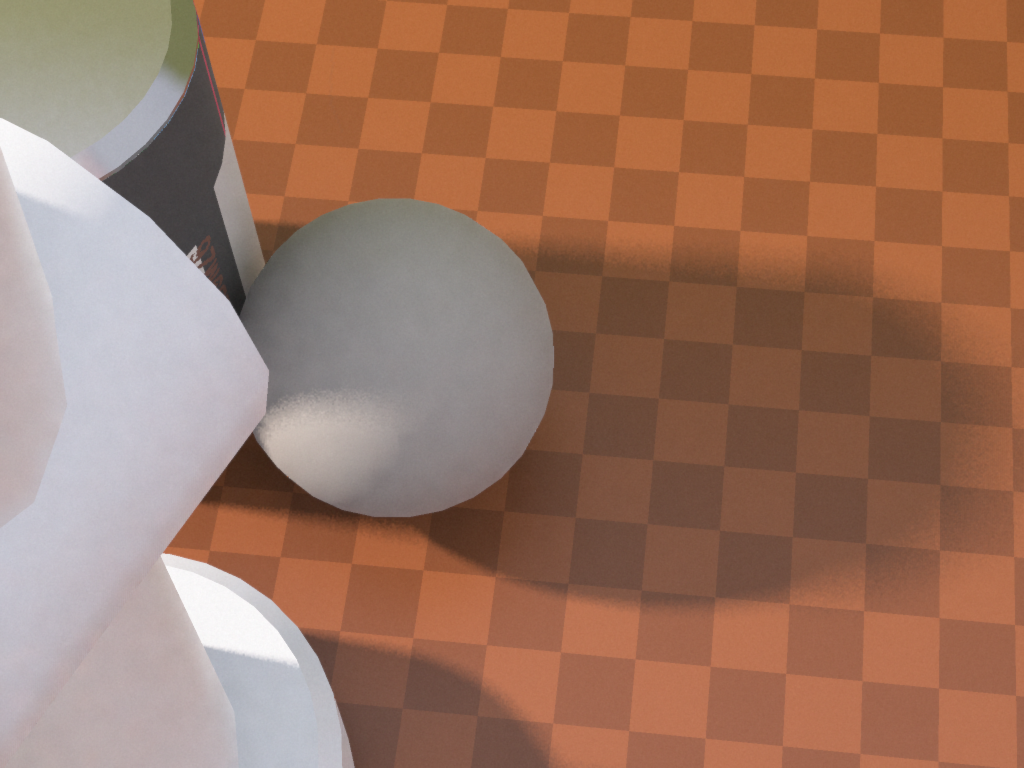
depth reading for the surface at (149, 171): 34.5 cm
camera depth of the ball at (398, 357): 36.6 cm
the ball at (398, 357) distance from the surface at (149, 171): 5.9 cm
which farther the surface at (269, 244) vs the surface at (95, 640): the surface at (269, 244)
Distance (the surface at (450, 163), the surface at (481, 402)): 10.9 cm
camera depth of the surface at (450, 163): 46.5 cm
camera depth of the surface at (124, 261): 23.5 cm
